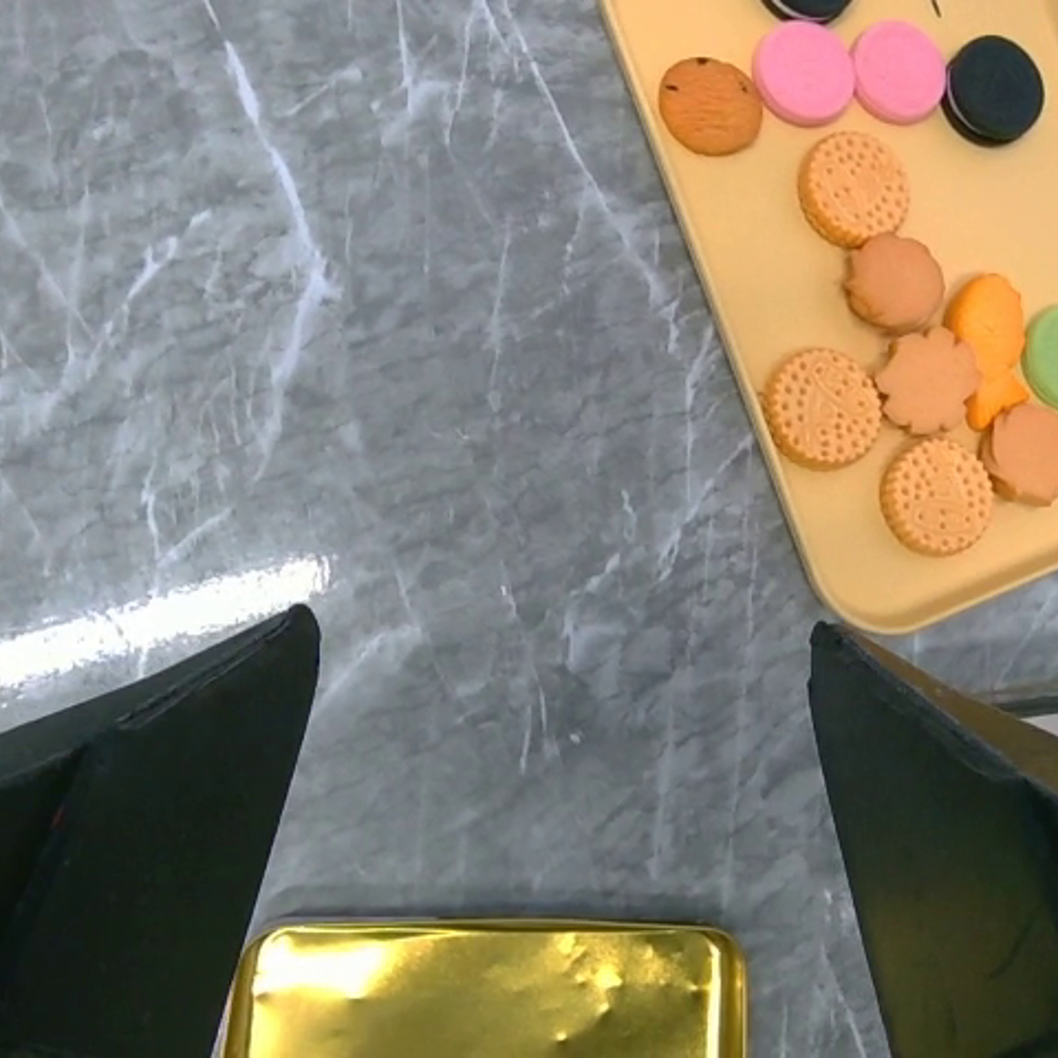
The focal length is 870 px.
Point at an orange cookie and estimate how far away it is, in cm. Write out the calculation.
Location: (937, 494)
Edges: (897, 458), (978, 539)
Size in the image = sqrt((978 - 897)^2 + (539 - 458)^2) = 115 px
True size ≈ 4.7 cm
Depth = focal length * true size / size in the image = 870 * 4.7 / 115 = 35.6 cm
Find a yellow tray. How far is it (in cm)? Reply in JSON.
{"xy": [1050, 210], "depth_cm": 38.6}
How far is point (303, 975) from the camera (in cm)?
28.6
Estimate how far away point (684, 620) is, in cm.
33.1
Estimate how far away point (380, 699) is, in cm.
30.3
